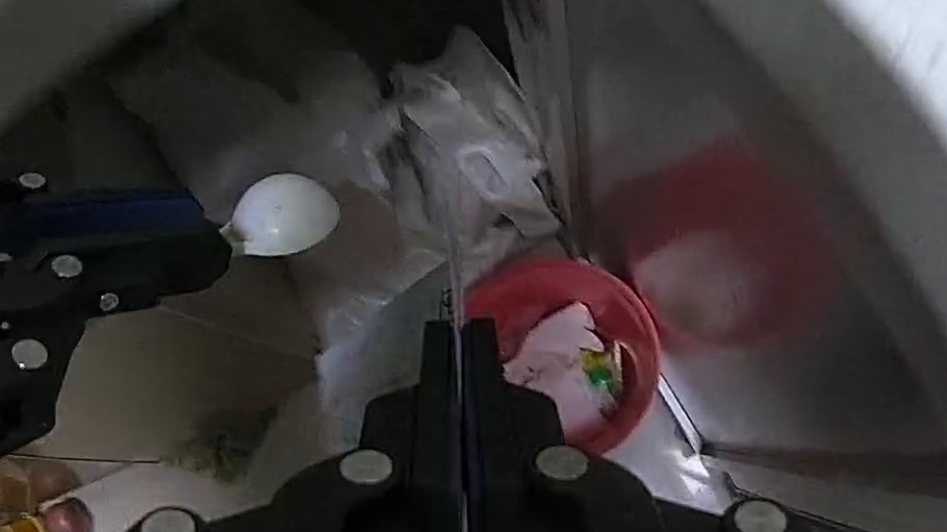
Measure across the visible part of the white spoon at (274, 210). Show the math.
Actual size ~ 2.3 cm
Endpoints: (259, 179), (297, 254)
Size in the image = sqrt((297 - 259)**2 + (254 - 179)**2) = 84 px
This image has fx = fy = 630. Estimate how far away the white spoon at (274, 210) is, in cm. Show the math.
Depth = focal length * actual size / size in the image = 630 * 2.3 / 84 = 17.2 cm
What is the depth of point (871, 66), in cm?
10.7
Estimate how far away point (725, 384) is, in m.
0.455
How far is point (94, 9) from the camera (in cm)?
18.8
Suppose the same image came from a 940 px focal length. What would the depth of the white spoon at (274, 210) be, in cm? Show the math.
Depth = focal length * actual size / size in the image = 940 * 2.3 / 84 = 25.7 cm
